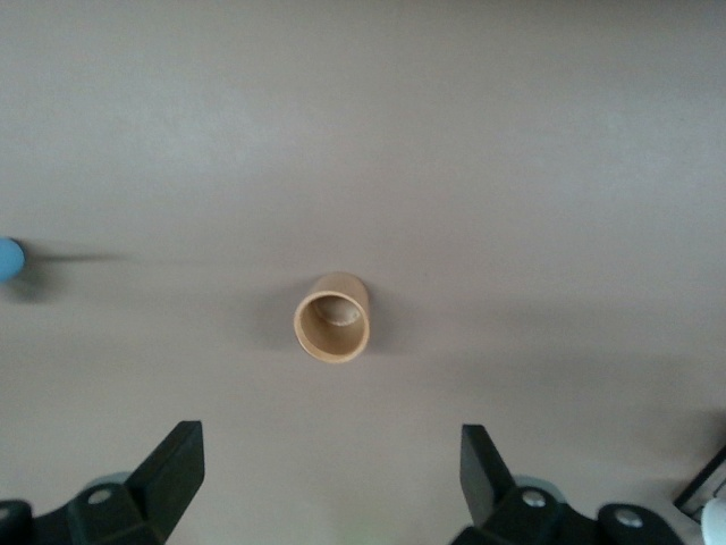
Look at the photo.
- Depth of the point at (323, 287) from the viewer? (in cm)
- roughly 51.2 centimetres
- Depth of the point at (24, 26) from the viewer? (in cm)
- roughly 54.2 centimetres
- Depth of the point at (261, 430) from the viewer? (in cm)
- roughly 64.0 centimetres
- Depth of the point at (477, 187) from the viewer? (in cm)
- roughly 57.4 centimetres
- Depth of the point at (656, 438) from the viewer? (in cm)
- roughly 63.8 centimetres
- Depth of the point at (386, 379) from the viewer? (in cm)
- roughly 62.3 centimetres
